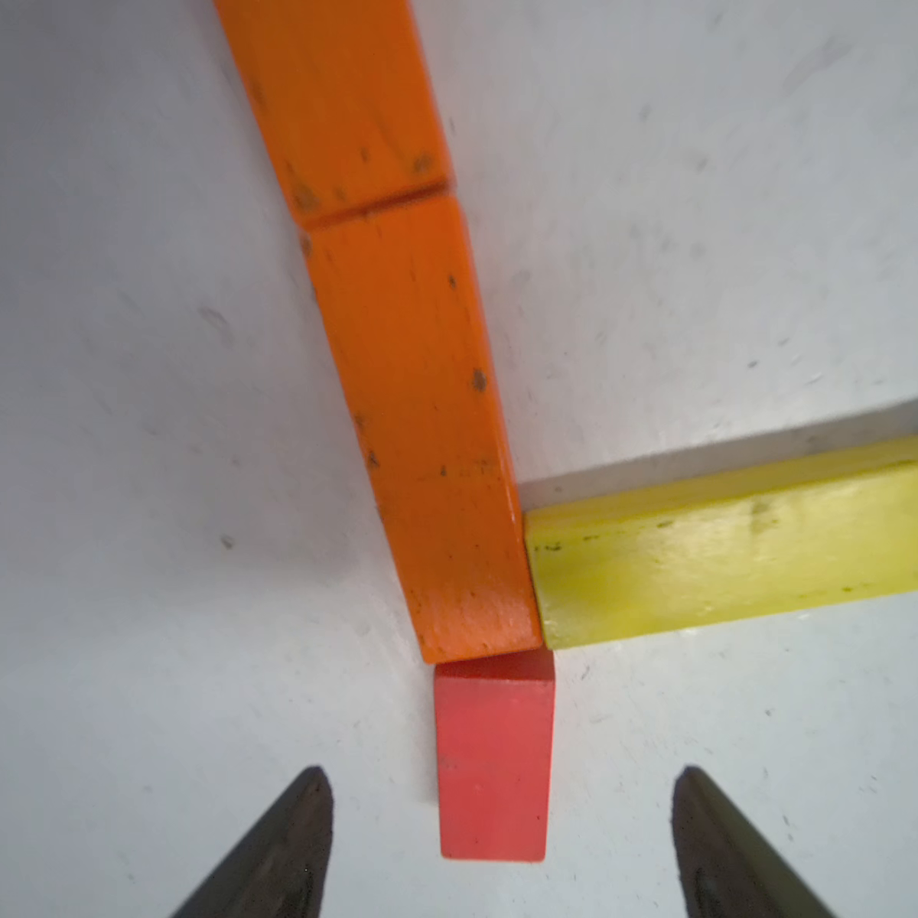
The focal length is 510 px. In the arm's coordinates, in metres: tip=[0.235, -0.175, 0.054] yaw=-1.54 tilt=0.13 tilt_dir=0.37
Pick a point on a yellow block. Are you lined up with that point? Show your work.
Yellow block: pixel (835, 527)
Going straight down, the gripper lands at: (479, 672)
Offset right in the image ≈ 0.072 m
Offset up in the image ≈ 0.037 m
Image right, in the arm's axes = (cos(yaw), sin(yaw)) = (cos(-1.54), sin(-1.54)) = (0.031, -1.000)
Image up, in the arm's axes = (-sin(yaw), cos(yaw)) = (1.000, 0.031)
Move = offset right × image right + offset up × image up = 0.072 × (0.031, -1.000) + 0.037 × (1.000, 0.031) = (0.039, -0.071) m
New position = tip + move = (0.235, -0.175) + (0.039, -0.071) = (0.274, -0.246) m
Length of the move = √(0.039² + (-0.071)²) = 0.081 m
Lined up (within 0.02 m)? 0.081 ≥ 0.02, so no
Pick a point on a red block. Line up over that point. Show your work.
Red block: pixel (493, 696)
Going straight down, the gripper lands at: (479, 672)
Offset right in the image ≈ 0.003 m
Offset up in the image ≈ -0.007 m
Image right, in the arm's axes = (cos(yaw), sin(yaw)) = (cos(-1.54), sin(-1.54)) = (0.031, -1.000)
Image up, in the arm's axes = (-sin(yaw), cos(yaw)) = (1.000, 0.031)
Move = offset right × image right + offset up × image up = 0.003 × (0.031, -1.000) + (-0.007) × (1.000, 0.031) = (-0.007, -0.003) m
New position = tip + move = (0.235, -0.175) + (-0.007, -0.003) = (0.228, -0.178) m
Length of the move = √((-0.007)² + (-0.003)²) = 0.008 m
Lined up before moving (within 0.02 m)? 0.008 < 0.02, so yes
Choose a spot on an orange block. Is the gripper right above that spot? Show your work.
Orange block: pixel (392, 269)
Going straight down, the gripper lands at: (479, 672)
Offset right in the image ≈ -0.015 m
Offset up in the image ≈ 0.083 m
Image right, in the arm's axes = (cos(yaw), sin(yaw)) = (cos(-1.54), sin(-1.54)) = (0.031, -1.000)
Image up, in the arm's axes = (-sin(yaw), cos(yaw)) = (1.000, 0.031)
Move = offset right × image right + offset up × image up = -0.015 × (0.031, -1.000) + 0.083 × (1.000, 0.031) = (0.083, 0.018) m
New position = tip + move = (0.235, -0.175) + (0.083, 0.018) = (0.318, -0.157) m
Length of the move = √(0.083² + 0.018²) = 0.085 m
Lined up (within 0.02 m)? 0.085 ≥ 0.02, so no
